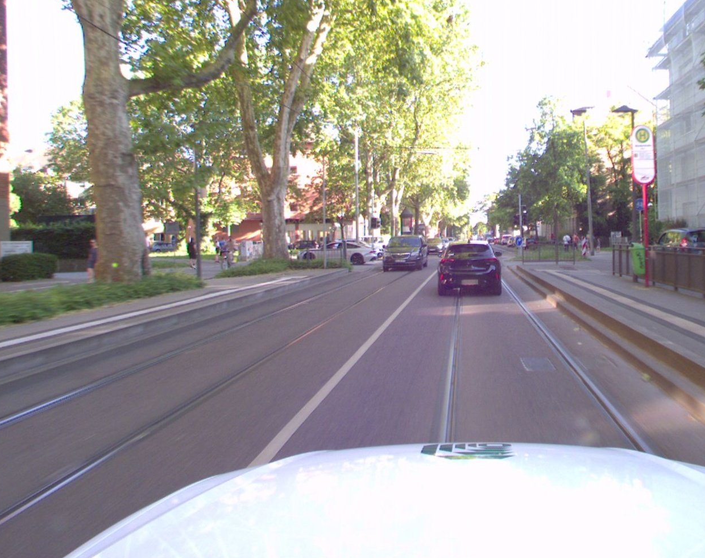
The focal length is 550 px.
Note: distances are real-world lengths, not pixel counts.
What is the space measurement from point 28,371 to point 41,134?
212 feet

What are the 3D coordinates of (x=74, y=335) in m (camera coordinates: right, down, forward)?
(-3.55, 0.70, 8.35)

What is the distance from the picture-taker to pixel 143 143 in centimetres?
1391

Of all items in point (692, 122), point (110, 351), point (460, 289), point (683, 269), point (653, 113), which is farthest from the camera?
point (653, 113)

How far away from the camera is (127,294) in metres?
13.4

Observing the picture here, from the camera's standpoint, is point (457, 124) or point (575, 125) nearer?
point (457, 124)

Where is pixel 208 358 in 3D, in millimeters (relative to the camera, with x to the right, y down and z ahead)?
(-1771, 1002, 7916)

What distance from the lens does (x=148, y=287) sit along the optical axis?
45.7ft

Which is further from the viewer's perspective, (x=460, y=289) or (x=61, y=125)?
(x=61, y=125)

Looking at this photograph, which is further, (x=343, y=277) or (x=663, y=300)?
(x=343, y=277)

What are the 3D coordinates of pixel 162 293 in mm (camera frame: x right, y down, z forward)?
(-4255, 272, 14321)

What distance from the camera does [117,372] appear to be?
7.51m

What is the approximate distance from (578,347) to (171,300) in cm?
886

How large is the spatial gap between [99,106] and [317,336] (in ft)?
27.7

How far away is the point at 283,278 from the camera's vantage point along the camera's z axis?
18.7 meters

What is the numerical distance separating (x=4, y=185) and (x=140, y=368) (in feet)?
73.3

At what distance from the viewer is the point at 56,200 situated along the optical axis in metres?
61.5

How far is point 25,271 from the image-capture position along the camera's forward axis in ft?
81.0

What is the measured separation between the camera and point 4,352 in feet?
23.8

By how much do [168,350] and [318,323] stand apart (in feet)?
8.99

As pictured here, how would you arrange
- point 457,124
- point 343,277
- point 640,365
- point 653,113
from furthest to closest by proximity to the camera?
1. point 457,124
2. point 653,113
3. point 343,277
4. point 640,365

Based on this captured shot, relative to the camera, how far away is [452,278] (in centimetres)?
1367

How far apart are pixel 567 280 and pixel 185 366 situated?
9.85m
